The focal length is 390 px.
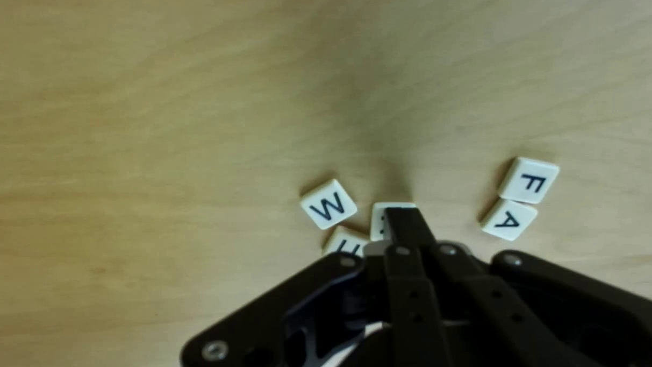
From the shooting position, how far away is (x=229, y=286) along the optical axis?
7.67 inches

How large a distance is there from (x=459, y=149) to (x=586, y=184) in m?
0.061

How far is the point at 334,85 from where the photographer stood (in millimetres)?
141

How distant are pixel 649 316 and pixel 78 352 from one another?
0.839 ft

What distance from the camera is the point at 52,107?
14.2cm

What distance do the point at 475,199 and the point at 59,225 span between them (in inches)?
7.07

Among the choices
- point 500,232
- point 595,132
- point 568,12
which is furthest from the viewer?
point 500,232

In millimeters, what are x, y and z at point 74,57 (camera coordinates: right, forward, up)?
(-84, 133, 42)

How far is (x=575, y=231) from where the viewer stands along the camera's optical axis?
18.3 cm

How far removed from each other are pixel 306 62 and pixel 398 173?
58mm

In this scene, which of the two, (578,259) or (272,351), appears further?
(578,259)

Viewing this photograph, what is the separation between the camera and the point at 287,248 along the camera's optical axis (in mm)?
183

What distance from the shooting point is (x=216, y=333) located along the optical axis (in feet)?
0.298

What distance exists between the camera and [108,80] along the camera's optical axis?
0.453 ft

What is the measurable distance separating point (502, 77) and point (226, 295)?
158mm

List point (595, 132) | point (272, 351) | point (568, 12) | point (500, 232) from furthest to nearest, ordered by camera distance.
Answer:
point (500, 232) → point (595, 132) → point (568, 12) → point (272, 351)

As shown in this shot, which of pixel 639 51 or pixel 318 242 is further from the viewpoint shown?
pixel 318 242

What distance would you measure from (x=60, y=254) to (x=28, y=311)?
4.8 centimetres

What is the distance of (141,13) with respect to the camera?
0.127m

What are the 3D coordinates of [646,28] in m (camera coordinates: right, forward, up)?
(0.110, 0.133, 0.053)

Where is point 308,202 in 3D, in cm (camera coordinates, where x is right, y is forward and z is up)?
(-0.7, 16.2, -0.8)

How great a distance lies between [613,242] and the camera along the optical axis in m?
0.188

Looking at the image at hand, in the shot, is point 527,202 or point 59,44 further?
point 527,202
